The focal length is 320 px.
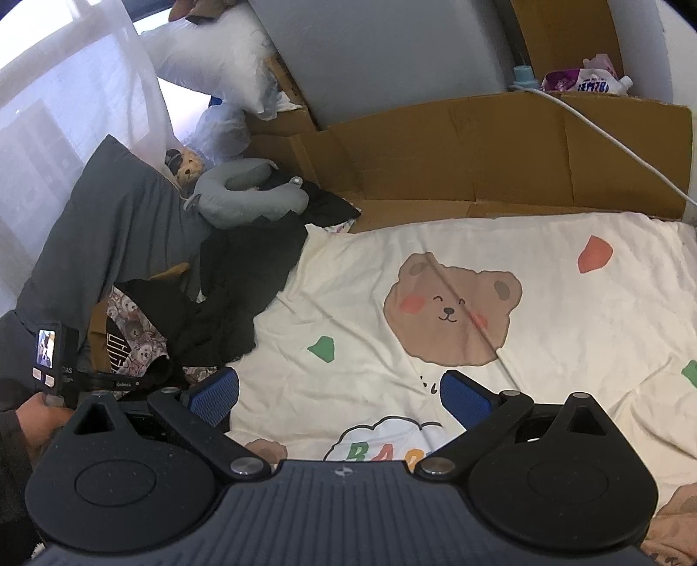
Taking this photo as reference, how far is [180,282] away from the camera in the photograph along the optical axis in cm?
67.3

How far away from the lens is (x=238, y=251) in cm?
68.3

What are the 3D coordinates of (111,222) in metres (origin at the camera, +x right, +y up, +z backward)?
(-0.537, 0.167, -0.586)

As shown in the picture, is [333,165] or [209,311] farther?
[333,165]

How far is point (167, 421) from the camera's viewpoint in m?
0.068

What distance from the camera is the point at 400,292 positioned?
0.515 meters

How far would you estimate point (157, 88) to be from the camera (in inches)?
24.70

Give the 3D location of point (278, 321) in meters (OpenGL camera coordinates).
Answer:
(-0.126, -0.047, -0.590)

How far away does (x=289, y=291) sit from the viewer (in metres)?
0.625

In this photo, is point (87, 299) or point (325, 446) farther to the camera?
point (87, 299)

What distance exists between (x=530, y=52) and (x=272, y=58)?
63.9 centimetres

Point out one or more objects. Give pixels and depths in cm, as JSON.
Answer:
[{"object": "bedsheet", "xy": [545, 305], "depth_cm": 38.0}]

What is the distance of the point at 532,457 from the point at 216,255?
0.742 m

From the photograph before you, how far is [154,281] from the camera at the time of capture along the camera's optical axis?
0.595m

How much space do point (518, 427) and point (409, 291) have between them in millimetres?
439

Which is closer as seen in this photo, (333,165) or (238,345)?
(238,345)

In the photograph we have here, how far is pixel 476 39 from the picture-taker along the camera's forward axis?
16.34 inches

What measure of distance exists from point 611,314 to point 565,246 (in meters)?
0.146
